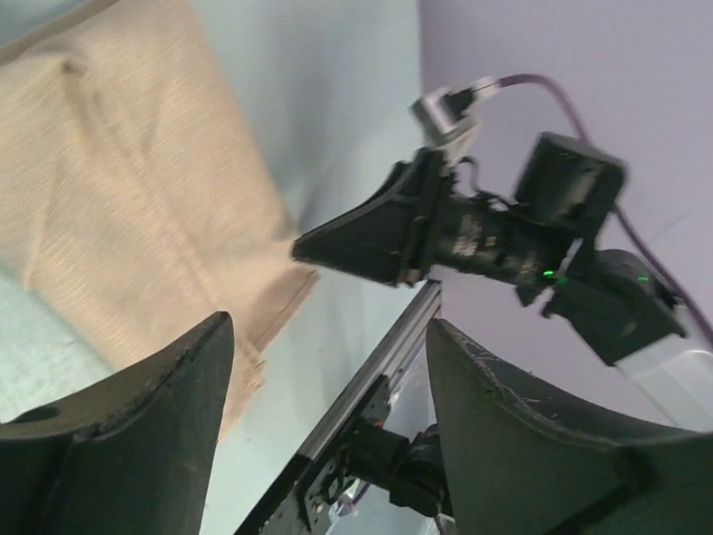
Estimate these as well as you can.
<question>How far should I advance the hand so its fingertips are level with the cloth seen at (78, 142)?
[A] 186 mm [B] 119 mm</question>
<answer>B</answer>
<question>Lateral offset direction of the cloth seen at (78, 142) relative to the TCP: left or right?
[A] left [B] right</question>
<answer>A</answer>
